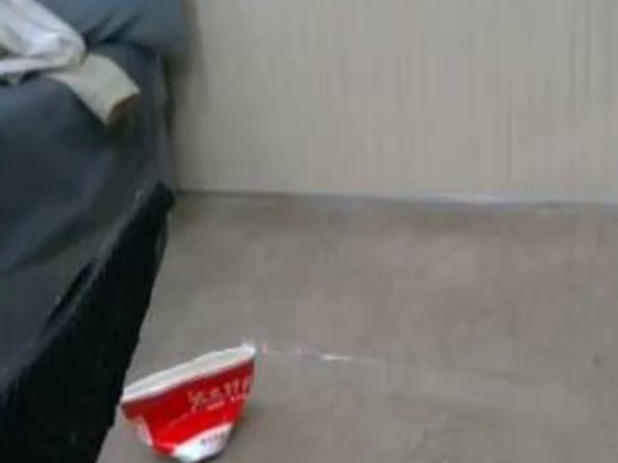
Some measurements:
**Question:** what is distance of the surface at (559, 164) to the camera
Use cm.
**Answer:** approximately 110.3 cm

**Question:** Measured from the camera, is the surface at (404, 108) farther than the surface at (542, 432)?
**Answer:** yes

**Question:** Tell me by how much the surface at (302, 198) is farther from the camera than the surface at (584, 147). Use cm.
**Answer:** approximately 25.0 cm

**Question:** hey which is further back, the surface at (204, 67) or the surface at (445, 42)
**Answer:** the surface at (204, 67)

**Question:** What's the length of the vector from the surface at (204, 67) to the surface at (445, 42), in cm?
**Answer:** approximately 49.4 cm

